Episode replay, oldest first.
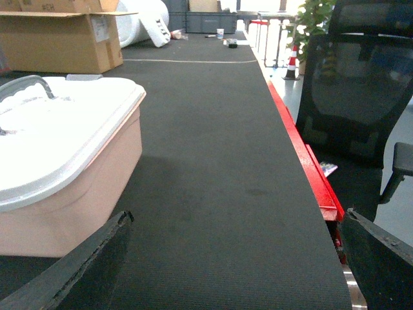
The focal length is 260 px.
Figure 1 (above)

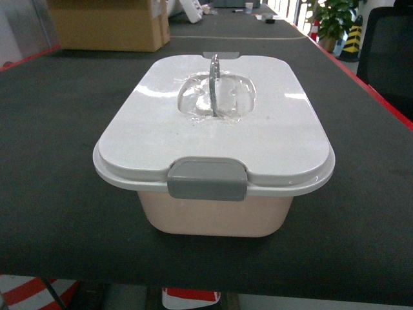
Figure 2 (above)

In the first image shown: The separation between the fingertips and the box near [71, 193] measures 9.1 inches.
